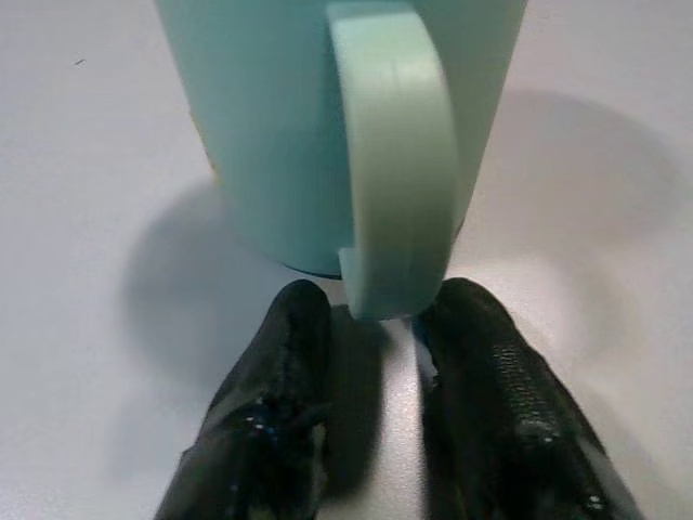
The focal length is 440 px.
The mug handle at (391,163) vs the point at (284,290), which is nearer the lens? Tell me briefly.
=> Should be the mug handle at (391,163).
Which is closer to where the photo was taken from, the point at (304,55) or the point at (102,354)? Tell me briefly.
=> The point at (304,55) is nearer the lens.
What's the camera depth reading for the point at (271,65)? Tell me briefly.
=> It's roughly 6.9cm from the lens.
how far is it the point at (102,354) to the mug handle at (391,163)
Tell me briefly.
=> About 9.1cm.
between the point at (208,303) and the point at (391,481) which is further from camera
Tell me briefly.
=> I think the point at (208,303).
does the camera sit more than 6.9cm from the point at (186,376)
Yes or no?
=> Yes
Measure how far the point at (284,290) and the point at (304,55) are from each other. Tell me briefly.
=> I'd say 5.0cm.
